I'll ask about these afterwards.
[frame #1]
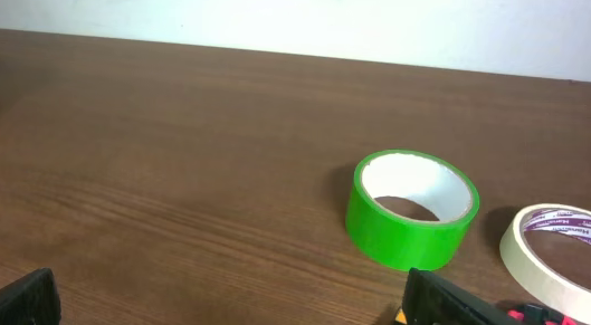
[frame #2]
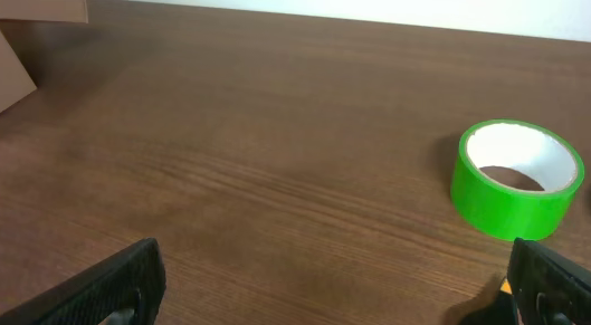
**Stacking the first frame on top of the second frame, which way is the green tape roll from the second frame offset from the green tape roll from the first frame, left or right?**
right

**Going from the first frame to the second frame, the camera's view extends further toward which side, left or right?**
left

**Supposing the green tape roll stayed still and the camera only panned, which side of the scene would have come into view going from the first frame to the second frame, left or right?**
left

